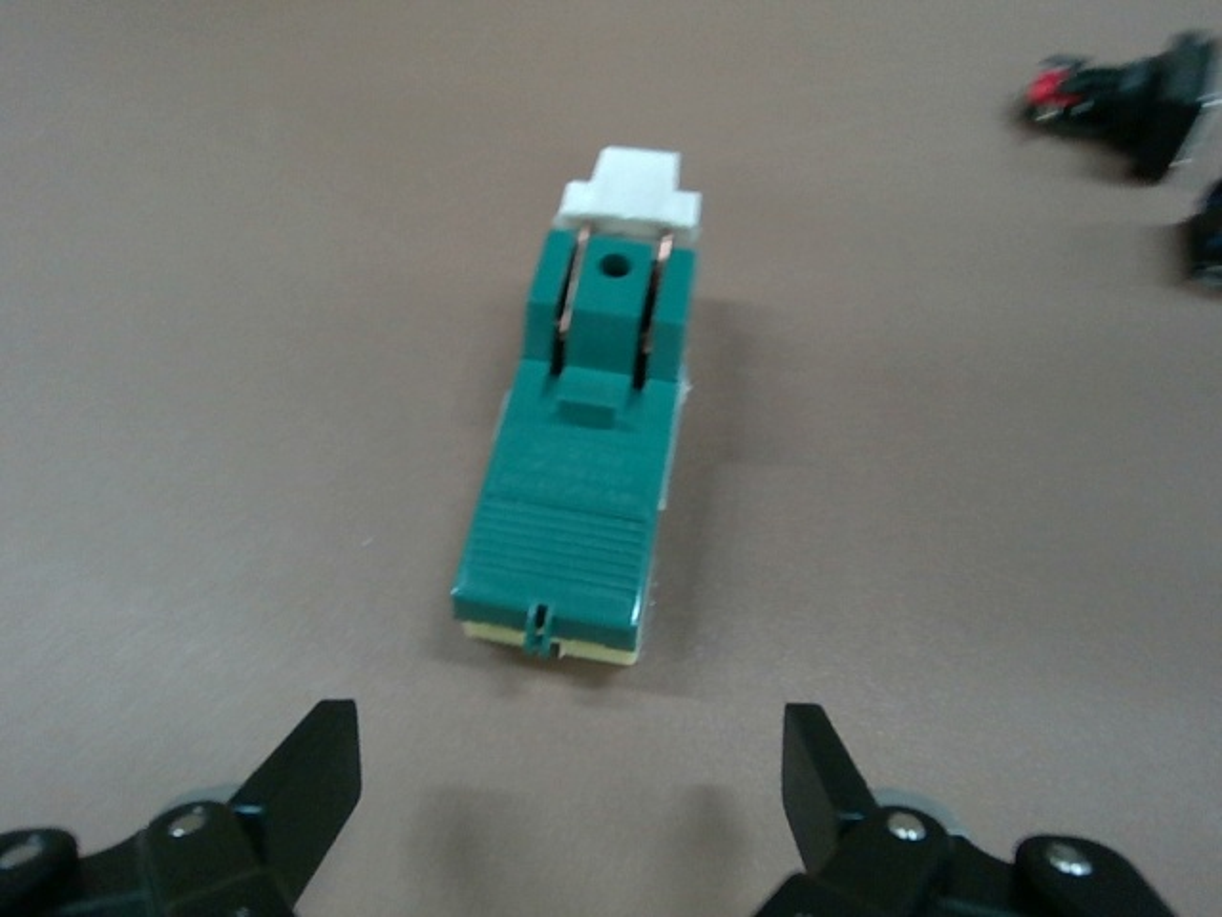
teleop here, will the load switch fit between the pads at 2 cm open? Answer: no
